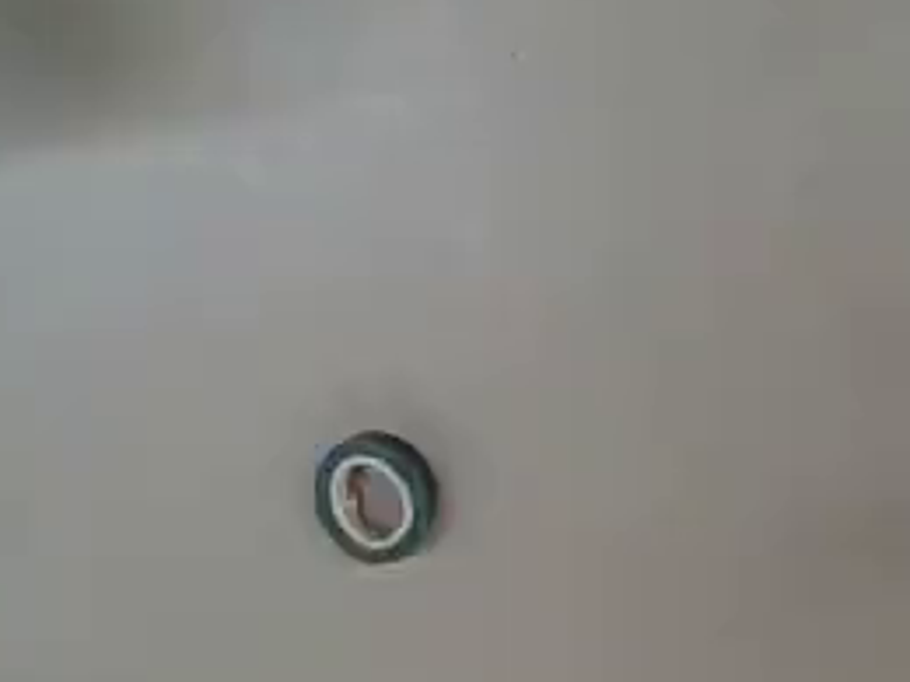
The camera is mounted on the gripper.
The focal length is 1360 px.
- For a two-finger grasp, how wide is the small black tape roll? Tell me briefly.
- The physical width of the small black tape roll comes out to 54 millimetres.
